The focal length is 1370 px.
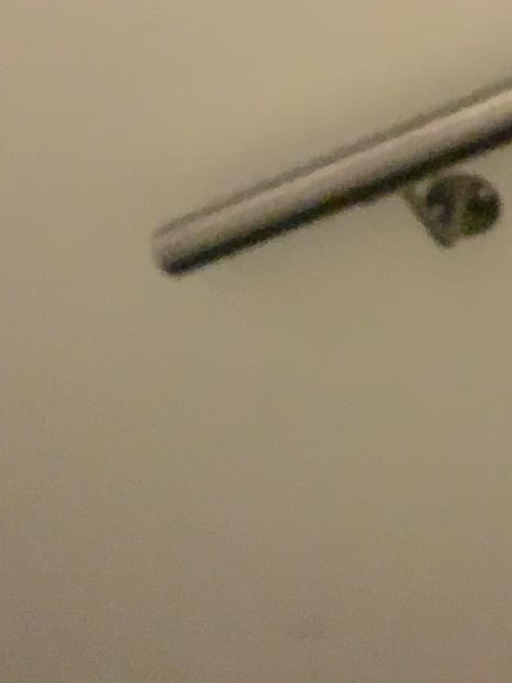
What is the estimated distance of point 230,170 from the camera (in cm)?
109

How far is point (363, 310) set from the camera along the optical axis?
1150mm

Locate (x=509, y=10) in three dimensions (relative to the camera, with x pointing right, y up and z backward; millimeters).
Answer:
(179, 232, -947)

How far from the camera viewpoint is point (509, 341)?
1.13m

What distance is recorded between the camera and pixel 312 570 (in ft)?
4.51

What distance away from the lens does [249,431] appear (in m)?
1.27

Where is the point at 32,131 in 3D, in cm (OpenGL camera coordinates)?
(-18, 17, -112)

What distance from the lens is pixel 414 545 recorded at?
51.8 inches

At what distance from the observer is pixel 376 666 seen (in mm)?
1445

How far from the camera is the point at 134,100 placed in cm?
107

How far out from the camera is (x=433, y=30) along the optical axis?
97 cm
